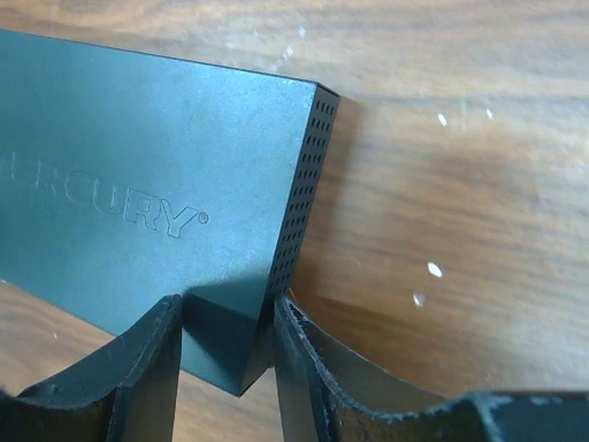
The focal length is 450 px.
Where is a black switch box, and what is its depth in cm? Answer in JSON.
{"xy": [131, 180], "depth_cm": 15.1}
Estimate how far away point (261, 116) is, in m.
0.127
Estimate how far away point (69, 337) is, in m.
0.215
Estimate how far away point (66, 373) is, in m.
0.084
